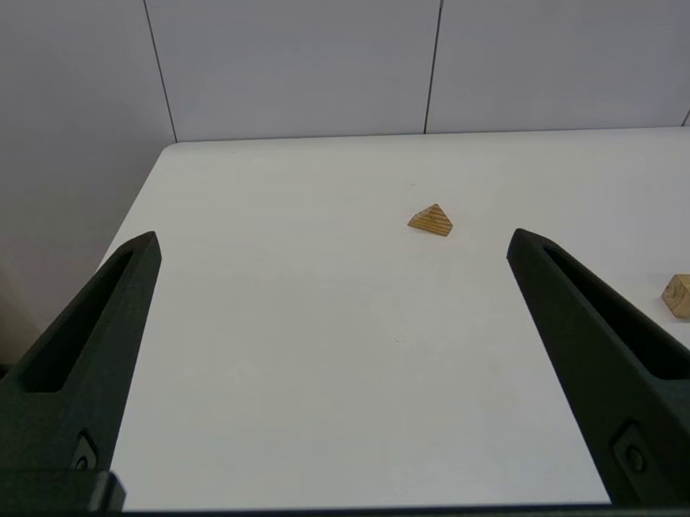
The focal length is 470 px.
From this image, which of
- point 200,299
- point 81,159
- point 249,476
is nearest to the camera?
point 249,476

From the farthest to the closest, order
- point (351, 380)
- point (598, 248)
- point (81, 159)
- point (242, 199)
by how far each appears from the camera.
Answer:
point (81, 159) → point (242, 199) → point (598, 248) → point (351, 380)

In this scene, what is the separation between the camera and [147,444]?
0.332 m

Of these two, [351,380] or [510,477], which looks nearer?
[510,477]

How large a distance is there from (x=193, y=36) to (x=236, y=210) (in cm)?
25.7

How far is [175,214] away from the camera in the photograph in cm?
56.2

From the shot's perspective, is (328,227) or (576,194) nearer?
(328,227)

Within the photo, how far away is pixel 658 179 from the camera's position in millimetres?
647

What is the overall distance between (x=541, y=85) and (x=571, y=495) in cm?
58.4

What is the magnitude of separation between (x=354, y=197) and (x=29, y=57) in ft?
1.630

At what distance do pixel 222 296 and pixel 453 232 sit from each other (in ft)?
0.890

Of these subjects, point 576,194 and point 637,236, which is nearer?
point 637,236

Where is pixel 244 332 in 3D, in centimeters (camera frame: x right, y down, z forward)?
(-9.3, 6.8, 41.9)

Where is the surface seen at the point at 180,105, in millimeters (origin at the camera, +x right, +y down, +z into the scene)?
(-248, -230, 677)

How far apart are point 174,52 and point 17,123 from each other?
0.918ft

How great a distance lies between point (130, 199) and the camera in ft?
2.531

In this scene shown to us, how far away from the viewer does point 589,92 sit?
0.722 metres

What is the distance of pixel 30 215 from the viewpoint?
2.549 ft

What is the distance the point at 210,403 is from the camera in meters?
0.360

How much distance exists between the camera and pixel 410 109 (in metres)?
0.715

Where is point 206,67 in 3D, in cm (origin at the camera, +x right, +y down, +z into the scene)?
(-19.8, -27.2, 64.8)

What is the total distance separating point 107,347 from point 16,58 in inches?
28.95

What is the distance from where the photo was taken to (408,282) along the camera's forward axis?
1.569ft
